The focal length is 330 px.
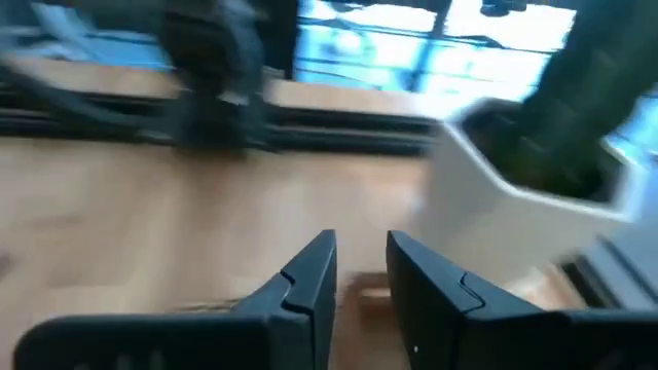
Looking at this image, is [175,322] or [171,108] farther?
[171,108]

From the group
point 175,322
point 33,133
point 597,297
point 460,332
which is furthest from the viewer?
point 33,133

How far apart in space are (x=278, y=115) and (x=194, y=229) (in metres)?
0.17

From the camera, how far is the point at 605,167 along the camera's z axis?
0.763ft

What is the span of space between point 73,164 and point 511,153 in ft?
1.29

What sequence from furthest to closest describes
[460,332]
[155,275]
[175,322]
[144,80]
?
1. [144,80]
2. [155,275]
3. [460,332]
4. [175,322]

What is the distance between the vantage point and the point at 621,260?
349 mm

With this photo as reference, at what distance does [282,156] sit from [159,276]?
180 millimetres

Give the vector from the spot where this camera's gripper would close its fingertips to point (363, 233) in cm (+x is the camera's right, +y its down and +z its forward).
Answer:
(1.5, 2.5, 21.0)

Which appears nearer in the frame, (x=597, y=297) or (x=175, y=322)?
(x=175, y=322)

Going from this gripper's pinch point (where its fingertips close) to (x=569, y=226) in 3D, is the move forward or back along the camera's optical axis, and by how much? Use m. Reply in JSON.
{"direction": "forward", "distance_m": 0.109}

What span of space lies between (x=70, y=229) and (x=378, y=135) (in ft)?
1.06

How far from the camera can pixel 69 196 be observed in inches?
11.81

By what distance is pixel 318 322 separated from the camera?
66 mm

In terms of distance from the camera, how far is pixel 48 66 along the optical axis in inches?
16.25

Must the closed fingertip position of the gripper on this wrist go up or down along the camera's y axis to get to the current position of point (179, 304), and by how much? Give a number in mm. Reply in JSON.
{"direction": "down", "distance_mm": 65}

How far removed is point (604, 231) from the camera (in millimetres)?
221

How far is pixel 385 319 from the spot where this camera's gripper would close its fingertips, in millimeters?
157

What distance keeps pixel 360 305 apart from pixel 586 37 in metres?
0.21

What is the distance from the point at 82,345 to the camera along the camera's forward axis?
36mm

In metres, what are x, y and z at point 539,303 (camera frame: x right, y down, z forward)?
(0.176, 0.100, 0.290)

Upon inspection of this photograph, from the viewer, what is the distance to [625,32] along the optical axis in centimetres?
18.3

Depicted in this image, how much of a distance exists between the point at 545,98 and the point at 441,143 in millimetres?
76

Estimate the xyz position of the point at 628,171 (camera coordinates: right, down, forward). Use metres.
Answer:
(0.198, -0.011, 0.227)

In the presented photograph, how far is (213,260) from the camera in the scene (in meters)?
0.27

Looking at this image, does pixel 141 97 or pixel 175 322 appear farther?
pixel 141 97

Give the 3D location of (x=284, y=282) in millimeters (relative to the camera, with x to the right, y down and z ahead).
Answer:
(-11, 20, 71)
